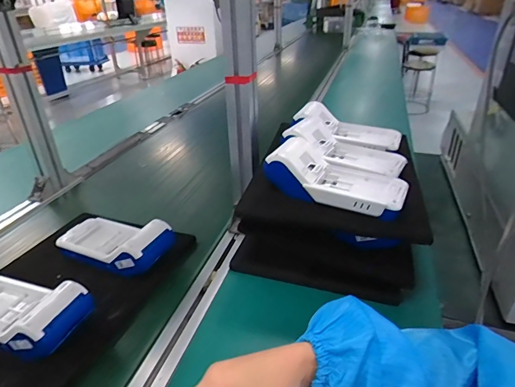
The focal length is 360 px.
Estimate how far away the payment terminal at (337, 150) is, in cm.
58.6
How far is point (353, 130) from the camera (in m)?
0.635
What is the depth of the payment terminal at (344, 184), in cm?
51.1
